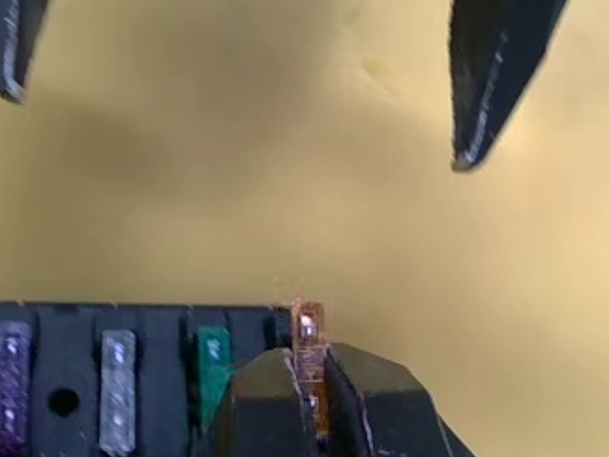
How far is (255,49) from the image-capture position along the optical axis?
0.637 ft

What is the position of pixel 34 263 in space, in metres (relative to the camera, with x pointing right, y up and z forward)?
(-0.057, -0.007, 0.151)

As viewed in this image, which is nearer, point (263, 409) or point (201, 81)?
point (263, 409)

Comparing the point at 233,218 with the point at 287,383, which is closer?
the point at 287,383

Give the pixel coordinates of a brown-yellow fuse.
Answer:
(304, 326)

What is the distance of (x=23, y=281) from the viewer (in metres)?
0.148

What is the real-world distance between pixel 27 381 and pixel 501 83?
92 millimetres

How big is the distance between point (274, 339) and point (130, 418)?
32 mm

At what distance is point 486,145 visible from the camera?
0.425ft

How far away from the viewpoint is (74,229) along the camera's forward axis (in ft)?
0.512

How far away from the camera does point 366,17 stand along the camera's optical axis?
0.696ft

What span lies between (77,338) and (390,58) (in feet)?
0.401

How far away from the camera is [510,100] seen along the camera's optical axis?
0.128m

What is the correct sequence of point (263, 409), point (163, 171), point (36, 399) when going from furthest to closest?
point (163, 171) > point (36, 399) > point (263, 409)

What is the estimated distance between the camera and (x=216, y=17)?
19.5cm

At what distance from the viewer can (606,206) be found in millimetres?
205

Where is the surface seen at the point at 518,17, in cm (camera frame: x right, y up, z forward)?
(3.4, 3.3, 12.5)

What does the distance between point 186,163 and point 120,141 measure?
1.6cm
